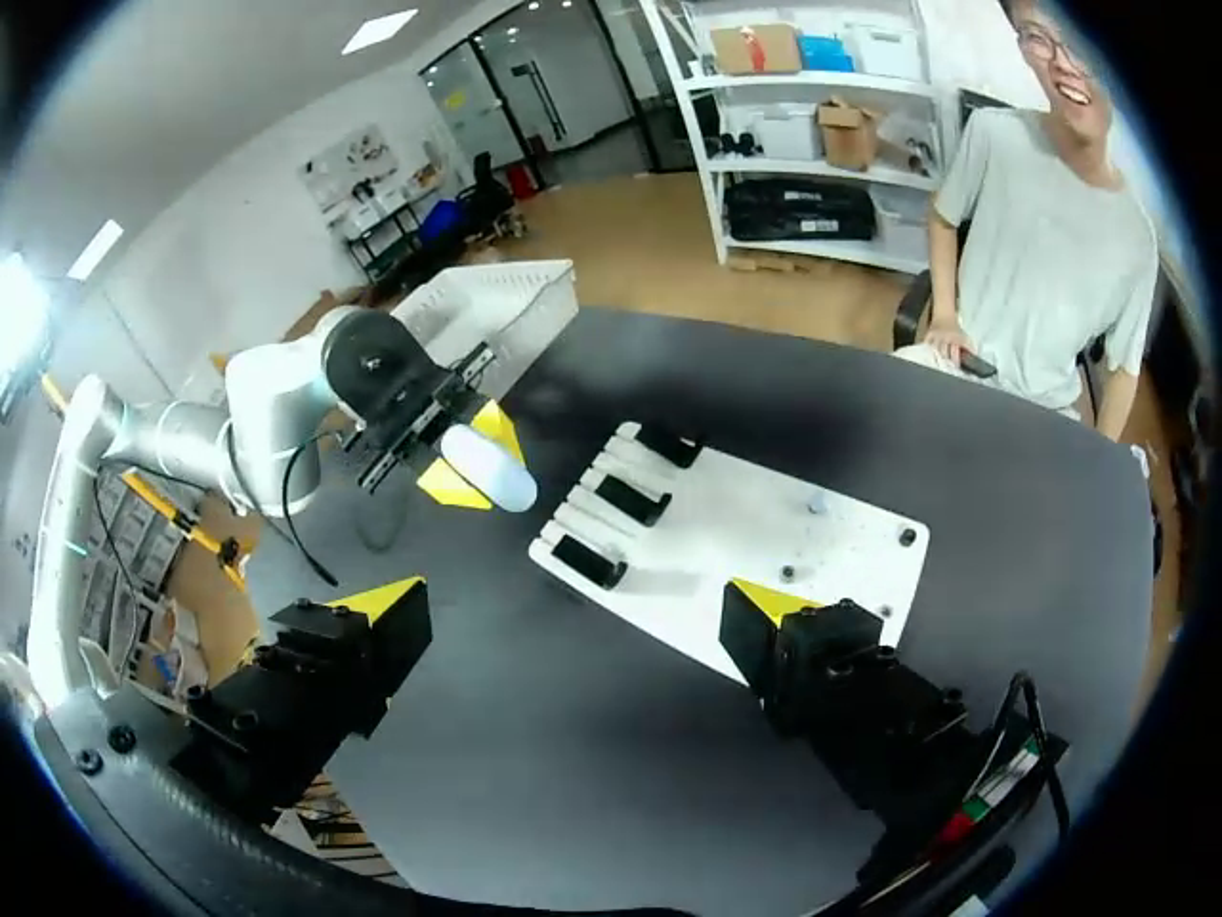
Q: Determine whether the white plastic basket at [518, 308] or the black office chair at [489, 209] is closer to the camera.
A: the white plastic basket
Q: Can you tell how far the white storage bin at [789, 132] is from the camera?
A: 43.5 inches
